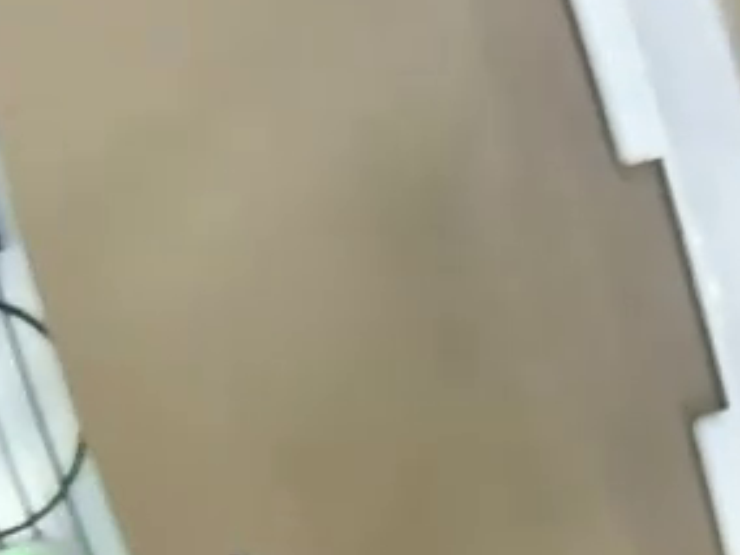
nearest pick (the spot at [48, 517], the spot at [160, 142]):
the spot at [160, 142]
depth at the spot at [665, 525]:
35.9 cm
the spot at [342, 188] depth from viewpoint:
36.6 cm
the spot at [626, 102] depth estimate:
32.6 cm
